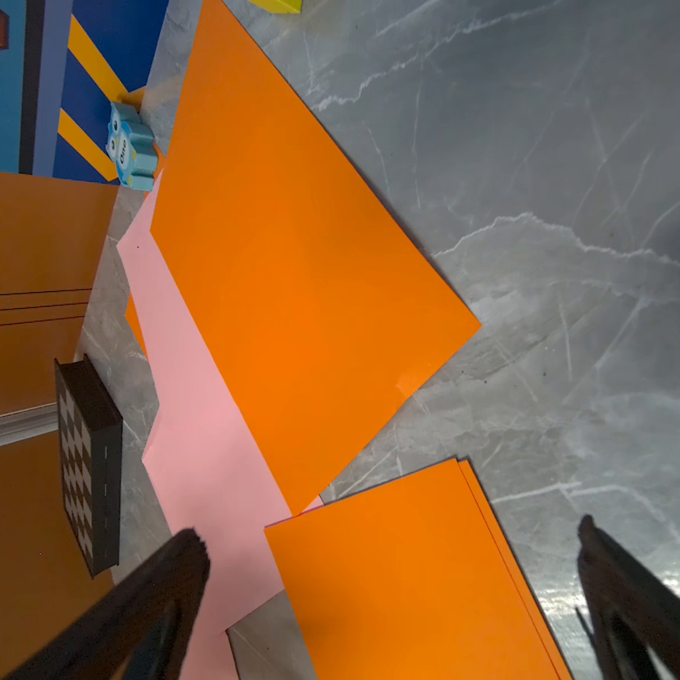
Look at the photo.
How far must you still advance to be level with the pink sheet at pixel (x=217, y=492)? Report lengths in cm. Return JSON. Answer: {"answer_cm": 20.1}
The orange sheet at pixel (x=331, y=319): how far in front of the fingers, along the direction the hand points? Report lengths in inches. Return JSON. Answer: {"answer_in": 5.9}
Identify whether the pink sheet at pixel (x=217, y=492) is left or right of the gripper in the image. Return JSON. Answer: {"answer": "left"}
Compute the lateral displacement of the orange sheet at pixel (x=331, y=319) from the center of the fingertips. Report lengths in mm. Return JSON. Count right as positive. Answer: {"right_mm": -38}
